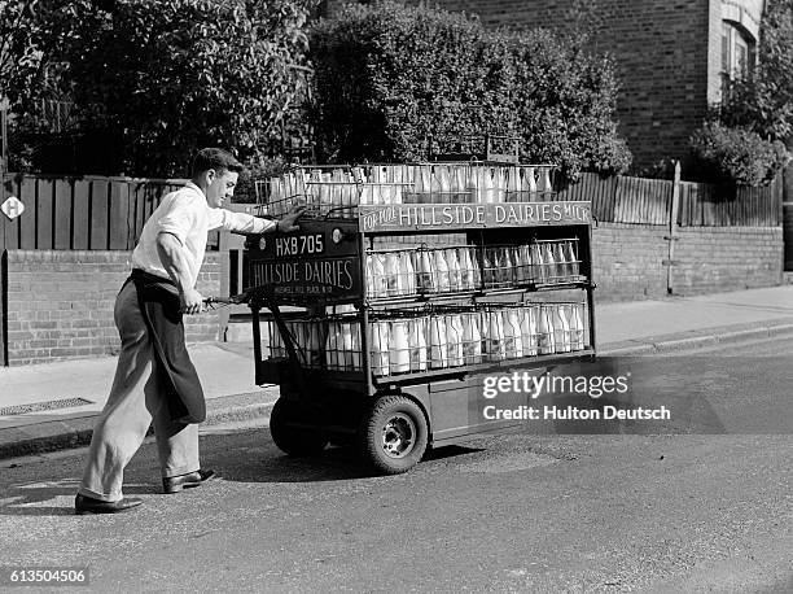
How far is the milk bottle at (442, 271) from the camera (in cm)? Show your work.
Edge pixels: (439, 250), (444, 292)
Physical span ≈ 27.1 cm
Apparent span = sqrt((444 - 439)^2 + (292 - 250)^2) = 42 px
Focal length ≈ 1110 px
Distance from the camera = focal length * physical span / apparent span = 1110 * 27.1 / 42 = 716.2 cm
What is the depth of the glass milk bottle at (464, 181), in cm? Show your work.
Edge pixels: (461, 165), (466, 202)
Physical span ≈ 25.1 cm
Apparent span = sqrt((466 - 461)^2 + (202 - 165)^2) = 37 px
Distance from the camera = focal length * physical span / apparent span = 1110 * 25.1 / 37 = 753.0 cm
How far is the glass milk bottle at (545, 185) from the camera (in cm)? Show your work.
Edge pixels: (543, 165), (544, 200)
Physical span ≈ 24.3 cm
Apparent span = sqrt((544 - 543)^2 + (200 - 165)^2) = 35 px
Distance from the camera = focal length * physical span / apparent span = 1110 * 24.3 / 35 = 770.7 cm
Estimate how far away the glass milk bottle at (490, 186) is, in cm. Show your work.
Edge pixels: (487, 168), (494, 202)
Physical span ≈ 23.2 cm
Apparent span = sqrt((494 - 487)^2 + (202 - 168)^2) = 35 px
Distance from the camera = focal length * physical span / apparent span = 1110 * 23.2 / 35 = 735.8 cm
